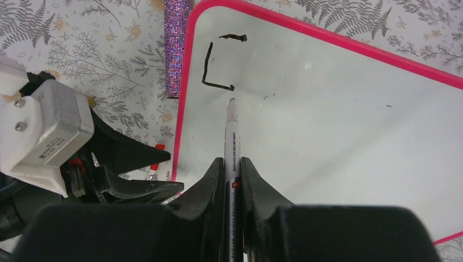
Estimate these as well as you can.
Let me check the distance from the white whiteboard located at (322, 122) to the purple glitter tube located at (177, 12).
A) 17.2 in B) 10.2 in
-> B) 10.2 in
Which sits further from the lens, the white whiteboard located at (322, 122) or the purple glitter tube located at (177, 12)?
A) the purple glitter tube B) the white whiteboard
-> A) the purple glitter tube
